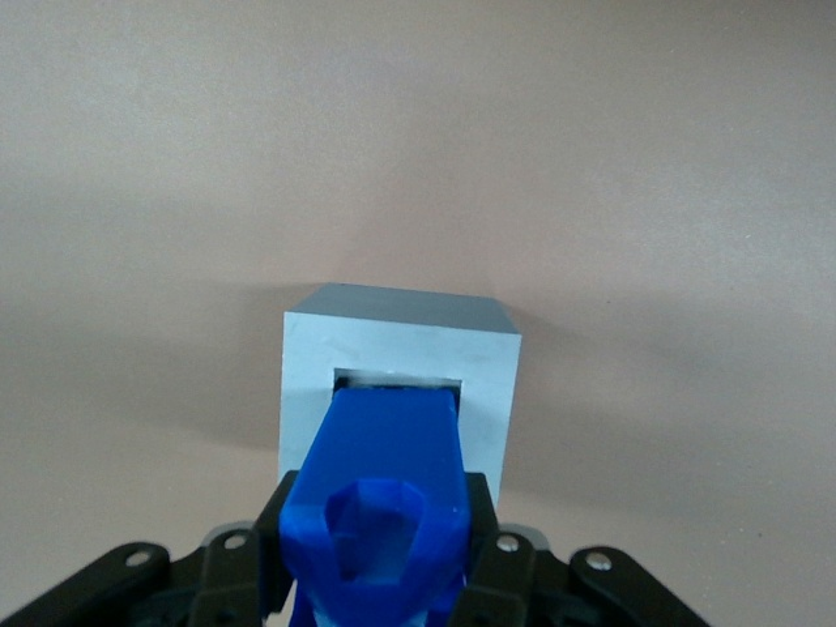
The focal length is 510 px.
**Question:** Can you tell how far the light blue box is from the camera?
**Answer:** From where the picture was taken, the light blue box is about 18.8 cm away.

